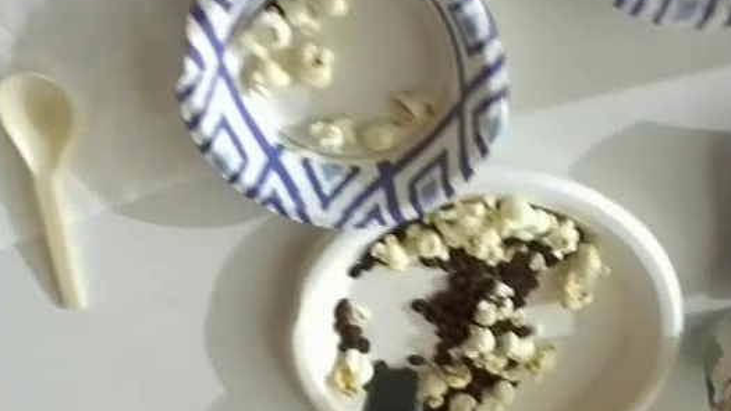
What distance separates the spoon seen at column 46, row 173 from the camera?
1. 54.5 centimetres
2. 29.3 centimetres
1
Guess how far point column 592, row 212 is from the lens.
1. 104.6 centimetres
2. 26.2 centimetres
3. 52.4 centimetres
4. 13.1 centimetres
3
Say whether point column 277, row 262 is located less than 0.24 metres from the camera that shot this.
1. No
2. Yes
1
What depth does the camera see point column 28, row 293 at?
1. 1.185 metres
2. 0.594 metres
2
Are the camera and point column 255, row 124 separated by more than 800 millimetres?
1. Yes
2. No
2
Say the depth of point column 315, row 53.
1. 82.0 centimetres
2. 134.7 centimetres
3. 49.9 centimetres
3
